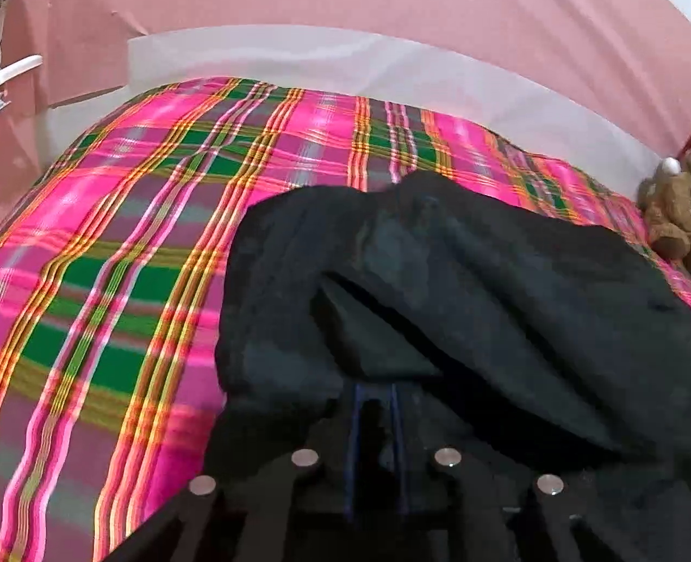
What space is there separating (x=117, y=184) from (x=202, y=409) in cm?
29.5

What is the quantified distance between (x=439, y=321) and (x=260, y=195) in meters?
0.27

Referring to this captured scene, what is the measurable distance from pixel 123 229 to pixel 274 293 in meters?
0.20

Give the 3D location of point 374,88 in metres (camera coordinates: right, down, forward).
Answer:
(0.055, -0.416, 0.637)

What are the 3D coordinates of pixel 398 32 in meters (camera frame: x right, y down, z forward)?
(0.095, -0.515, 0.543)

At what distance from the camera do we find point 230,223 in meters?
0.31

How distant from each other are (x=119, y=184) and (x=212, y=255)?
7.17 inches

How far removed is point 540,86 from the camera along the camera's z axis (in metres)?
0.57

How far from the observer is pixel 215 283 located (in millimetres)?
249

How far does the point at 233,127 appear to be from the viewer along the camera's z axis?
0.44 meters

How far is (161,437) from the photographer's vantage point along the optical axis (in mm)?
157

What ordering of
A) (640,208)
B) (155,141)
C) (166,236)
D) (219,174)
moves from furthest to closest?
(640,208) → (155,141) → (219,174) → (166,236)

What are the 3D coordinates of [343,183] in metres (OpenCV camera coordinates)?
(-0.003, -0.120, 0.399)

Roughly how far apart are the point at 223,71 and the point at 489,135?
610mm

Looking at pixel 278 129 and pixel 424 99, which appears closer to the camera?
pixel 278 129

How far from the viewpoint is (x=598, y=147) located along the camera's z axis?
2.077 feet

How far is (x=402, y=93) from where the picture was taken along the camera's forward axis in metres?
0.64

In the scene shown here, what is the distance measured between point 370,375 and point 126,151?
0.45 m

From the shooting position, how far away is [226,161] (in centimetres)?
38.2

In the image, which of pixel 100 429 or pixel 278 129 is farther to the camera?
pixel 278 129

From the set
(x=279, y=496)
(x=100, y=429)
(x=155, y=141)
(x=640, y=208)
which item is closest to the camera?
(x=279, y=496)

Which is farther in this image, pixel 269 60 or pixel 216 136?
pixel 269 60

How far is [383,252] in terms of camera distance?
0.541 ft
